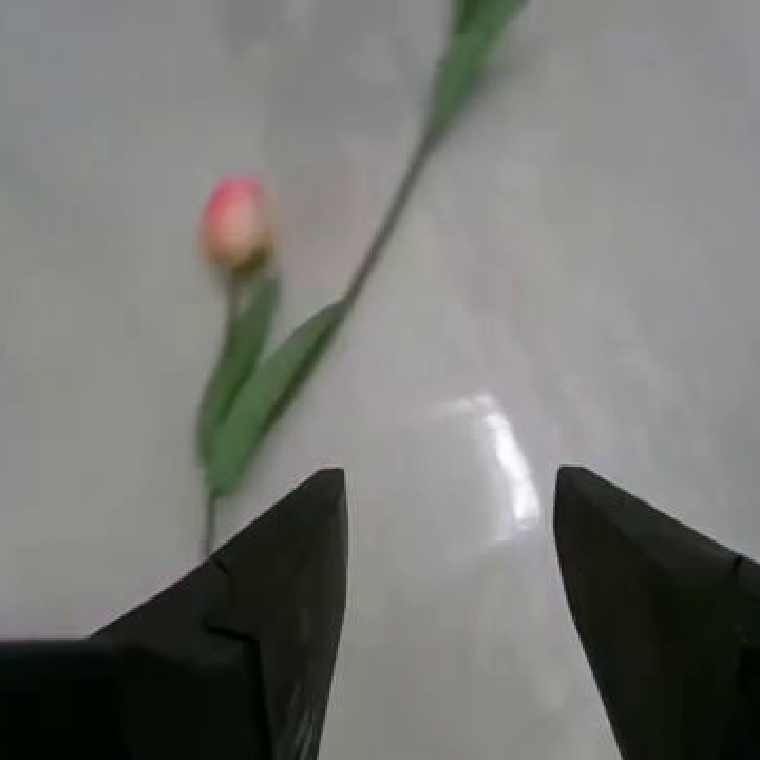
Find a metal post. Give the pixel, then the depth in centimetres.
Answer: I don't see a metal post.
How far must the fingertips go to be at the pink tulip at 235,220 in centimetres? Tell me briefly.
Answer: Measured from the fingertips, the pink tulip at 235,220 is 23.4 cm away.
